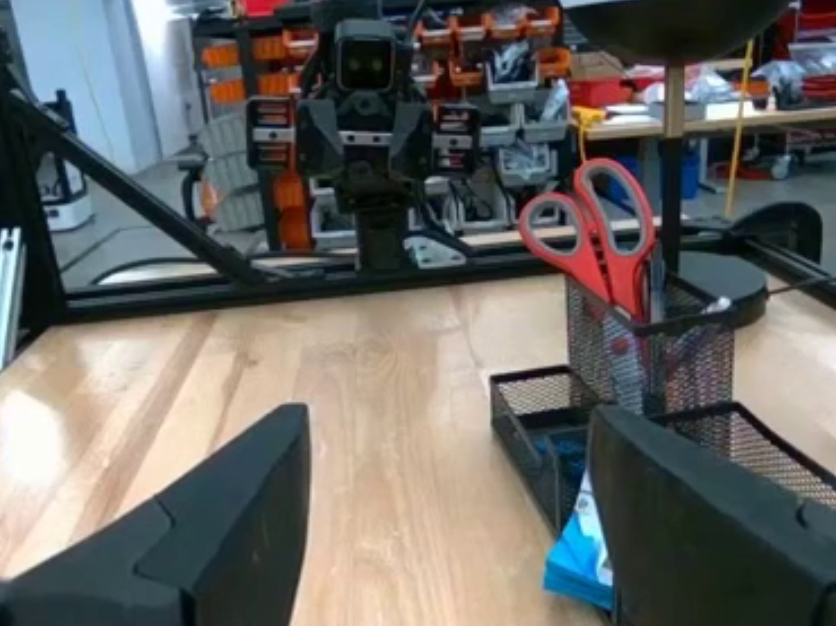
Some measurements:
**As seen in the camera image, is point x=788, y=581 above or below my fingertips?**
Below.

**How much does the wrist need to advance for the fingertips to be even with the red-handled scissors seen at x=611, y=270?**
Roughly 312 mm.

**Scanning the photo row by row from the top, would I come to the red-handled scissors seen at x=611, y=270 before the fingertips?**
Yes.

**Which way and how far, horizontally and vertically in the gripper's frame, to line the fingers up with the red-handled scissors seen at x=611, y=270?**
127 mm to the right; 73 mm down.

